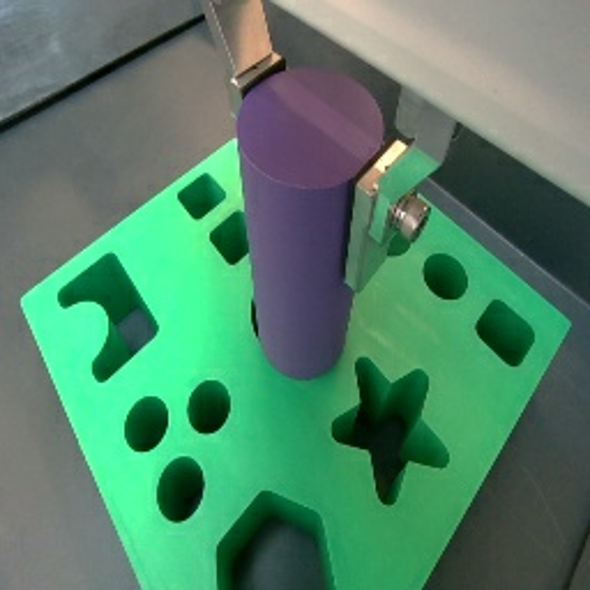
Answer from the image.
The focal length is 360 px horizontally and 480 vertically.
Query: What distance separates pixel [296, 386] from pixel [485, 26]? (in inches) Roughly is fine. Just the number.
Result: 6
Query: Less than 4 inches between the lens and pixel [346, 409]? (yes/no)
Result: No.
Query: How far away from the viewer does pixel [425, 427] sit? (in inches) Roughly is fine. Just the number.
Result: 7
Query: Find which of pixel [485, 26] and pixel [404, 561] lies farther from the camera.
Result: pixel [404, 561]
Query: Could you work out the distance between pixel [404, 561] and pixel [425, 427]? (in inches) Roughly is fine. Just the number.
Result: 2
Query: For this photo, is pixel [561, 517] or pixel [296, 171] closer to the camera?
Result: pixel [296, 171]
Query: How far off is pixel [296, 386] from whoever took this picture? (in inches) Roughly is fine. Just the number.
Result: 7
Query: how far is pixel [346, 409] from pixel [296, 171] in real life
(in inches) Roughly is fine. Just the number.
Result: 4
